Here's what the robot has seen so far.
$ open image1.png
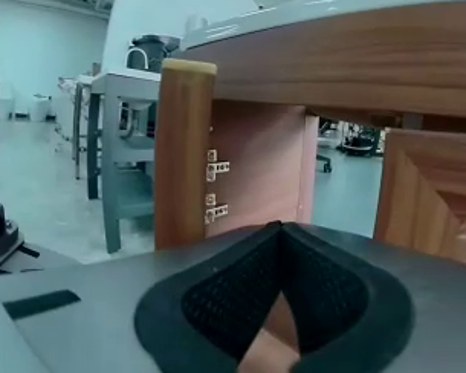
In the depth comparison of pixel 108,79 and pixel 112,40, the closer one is pixel 108,79.
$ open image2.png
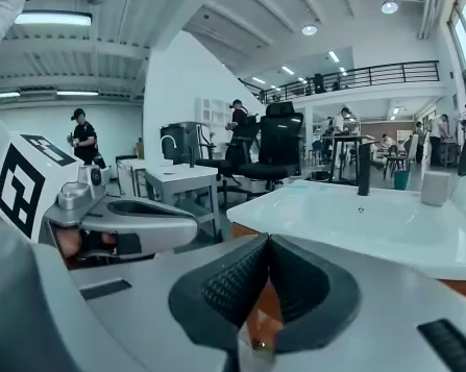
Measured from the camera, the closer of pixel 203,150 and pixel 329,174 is pixel 329,174.
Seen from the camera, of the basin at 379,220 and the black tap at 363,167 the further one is the black tap.
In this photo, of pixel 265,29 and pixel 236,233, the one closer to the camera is pixel 236,233.
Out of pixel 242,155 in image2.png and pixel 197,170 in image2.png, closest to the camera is pixel 197,170 in image2.png.
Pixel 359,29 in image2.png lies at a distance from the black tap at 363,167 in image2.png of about 26 feet.
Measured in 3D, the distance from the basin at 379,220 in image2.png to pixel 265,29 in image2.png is 29 feet.
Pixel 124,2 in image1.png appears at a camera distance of 7 feet.
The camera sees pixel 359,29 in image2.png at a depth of 10 feet.
